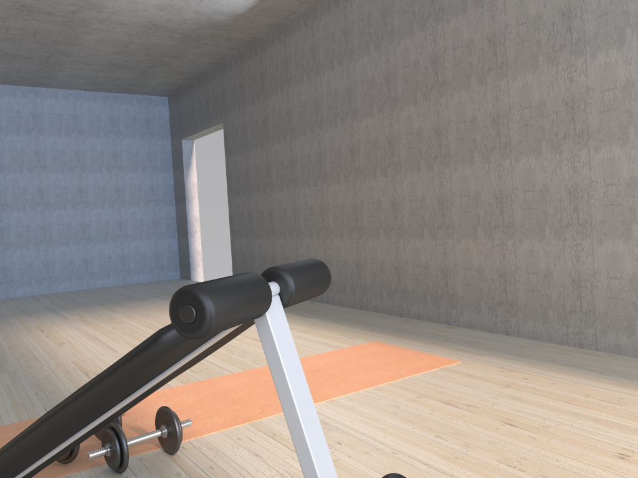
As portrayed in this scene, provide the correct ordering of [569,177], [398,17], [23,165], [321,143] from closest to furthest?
1. [569,177]
2. [398,17]
3. [321,143]
4. [23,165]

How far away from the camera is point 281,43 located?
5.56 metres

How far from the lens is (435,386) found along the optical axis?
2612 mm

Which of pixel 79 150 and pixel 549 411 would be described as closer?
pixel 549 411

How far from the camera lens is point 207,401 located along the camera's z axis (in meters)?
2.58

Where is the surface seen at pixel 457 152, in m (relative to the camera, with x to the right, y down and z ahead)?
(0.95, -0.59, 3.79)

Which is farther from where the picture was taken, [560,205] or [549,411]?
[560,205]

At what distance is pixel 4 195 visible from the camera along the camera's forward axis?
7.16m

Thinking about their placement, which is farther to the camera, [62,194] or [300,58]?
[62,194]

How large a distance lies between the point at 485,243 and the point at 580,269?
2.20 feet

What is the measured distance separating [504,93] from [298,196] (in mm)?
2523

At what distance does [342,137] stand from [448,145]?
1.24 meters

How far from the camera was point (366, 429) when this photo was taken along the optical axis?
7.05 feet

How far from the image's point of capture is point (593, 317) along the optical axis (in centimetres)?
307

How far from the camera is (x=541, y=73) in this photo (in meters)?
3.22

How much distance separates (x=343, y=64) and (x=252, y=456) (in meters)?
3.64

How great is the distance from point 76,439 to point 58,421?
1.15 ft

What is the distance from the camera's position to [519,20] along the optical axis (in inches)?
131

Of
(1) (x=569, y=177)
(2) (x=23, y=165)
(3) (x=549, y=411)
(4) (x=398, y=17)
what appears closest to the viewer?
(3) (x=549, y=411)

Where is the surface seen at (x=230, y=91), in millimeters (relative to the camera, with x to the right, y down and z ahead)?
(-1061, -1762, 6605)

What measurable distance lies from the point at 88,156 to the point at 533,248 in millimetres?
6422

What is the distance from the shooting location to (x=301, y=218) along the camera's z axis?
18.0 ft

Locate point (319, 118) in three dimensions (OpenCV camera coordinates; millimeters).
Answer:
(9, -1114, 5107)
